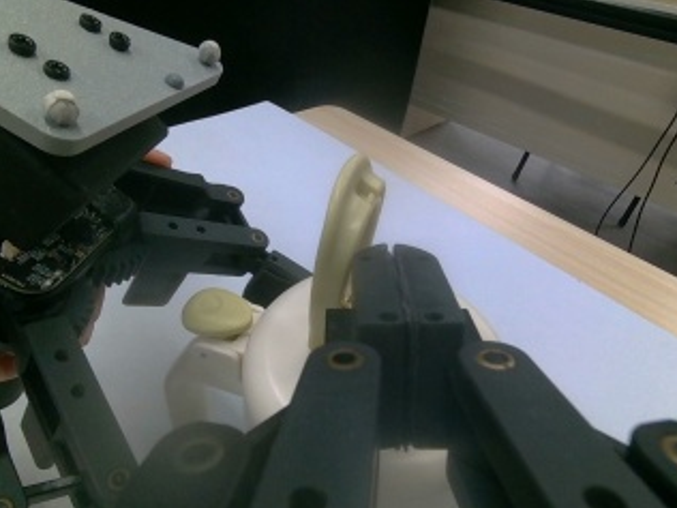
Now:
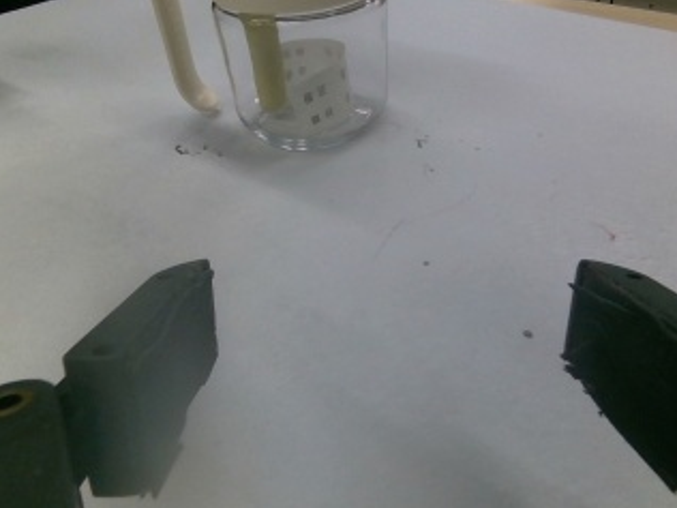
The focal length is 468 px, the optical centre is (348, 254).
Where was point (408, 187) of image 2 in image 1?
out of view
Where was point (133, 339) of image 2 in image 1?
on the gripper
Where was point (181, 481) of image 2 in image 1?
out of view
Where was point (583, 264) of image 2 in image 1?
on the gripper
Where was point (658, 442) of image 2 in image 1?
on the gripper
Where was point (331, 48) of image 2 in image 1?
out of view
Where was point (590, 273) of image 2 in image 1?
on the gripper
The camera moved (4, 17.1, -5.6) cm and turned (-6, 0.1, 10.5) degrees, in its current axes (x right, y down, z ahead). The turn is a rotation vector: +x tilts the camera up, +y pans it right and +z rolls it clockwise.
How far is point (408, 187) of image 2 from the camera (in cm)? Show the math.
Match in image 1: out of view, so can't triangulate
Depth by eye: about 21.9 cm
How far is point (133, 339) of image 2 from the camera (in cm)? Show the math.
Match in image 1: it moves with the camera, so can't triangulate
Depth by eye: about 6.7 cm
